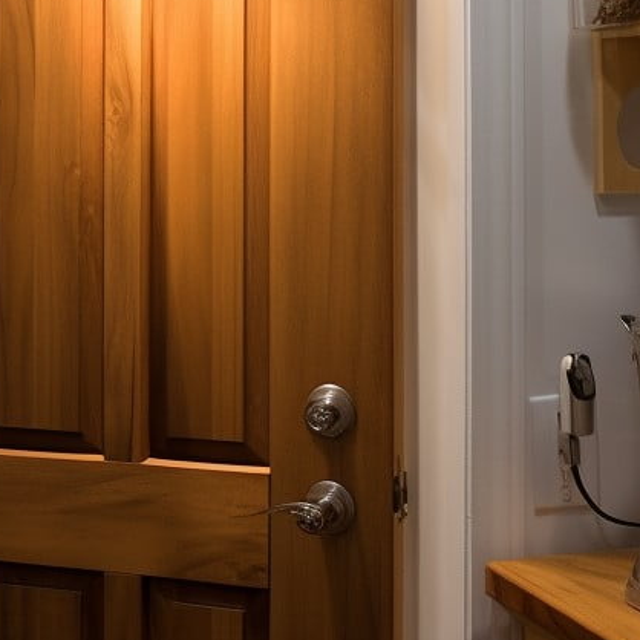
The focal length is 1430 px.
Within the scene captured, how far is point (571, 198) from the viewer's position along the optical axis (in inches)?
59.5

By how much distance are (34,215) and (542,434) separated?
776 millimetres

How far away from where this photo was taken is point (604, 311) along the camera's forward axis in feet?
5.00

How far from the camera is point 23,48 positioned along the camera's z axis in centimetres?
190

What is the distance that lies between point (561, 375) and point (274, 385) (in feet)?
1.44

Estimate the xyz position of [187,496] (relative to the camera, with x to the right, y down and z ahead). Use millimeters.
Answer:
(-174, 232, 1854)

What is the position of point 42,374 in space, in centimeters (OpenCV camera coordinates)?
(-38, 7, 191)

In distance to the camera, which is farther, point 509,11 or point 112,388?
point 112,388

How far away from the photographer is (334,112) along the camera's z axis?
1.78 meters

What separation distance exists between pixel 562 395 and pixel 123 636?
2.38 ft

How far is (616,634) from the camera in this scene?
1.23m

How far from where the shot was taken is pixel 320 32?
5.86ft

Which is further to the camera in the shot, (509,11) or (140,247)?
(140,247)

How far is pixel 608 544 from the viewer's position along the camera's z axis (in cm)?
153

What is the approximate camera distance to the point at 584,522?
152cm

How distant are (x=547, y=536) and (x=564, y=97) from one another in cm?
45

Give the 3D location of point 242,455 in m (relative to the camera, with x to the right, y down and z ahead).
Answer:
(-0.10, 0.18, 1.85)

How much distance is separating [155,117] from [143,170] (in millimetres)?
72

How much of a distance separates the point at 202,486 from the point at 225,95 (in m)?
0.50

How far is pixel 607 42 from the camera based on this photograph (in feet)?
4.98
